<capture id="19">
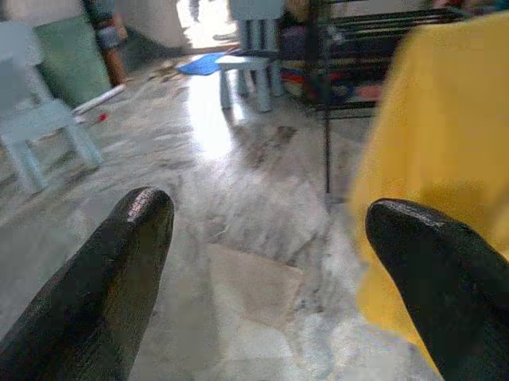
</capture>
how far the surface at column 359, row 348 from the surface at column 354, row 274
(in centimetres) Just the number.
22.1

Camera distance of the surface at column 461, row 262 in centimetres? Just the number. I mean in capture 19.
6.5

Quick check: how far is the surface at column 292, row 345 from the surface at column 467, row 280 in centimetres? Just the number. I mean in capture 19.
84.8

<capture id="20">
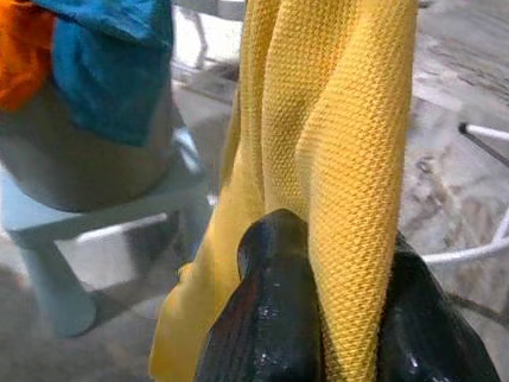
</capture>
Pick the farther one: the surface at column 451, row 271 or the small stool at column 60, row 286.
surface at column 451, row 271

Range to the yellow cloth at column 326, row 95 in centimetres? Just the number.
7.2

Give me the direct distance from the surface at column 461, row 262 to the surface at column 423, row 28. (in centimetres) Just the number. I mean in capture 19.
33.2

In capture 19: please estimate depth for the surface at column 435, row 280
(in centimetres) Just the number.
7.3

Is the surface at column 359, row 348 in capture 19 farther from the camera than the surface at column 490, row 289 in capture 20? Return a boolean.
false

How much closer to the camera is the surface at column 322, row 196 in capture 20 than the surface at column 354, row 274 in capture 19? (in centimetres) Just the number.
89.7

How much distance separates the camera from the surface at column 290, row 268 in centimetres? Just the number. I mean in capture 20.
6.4

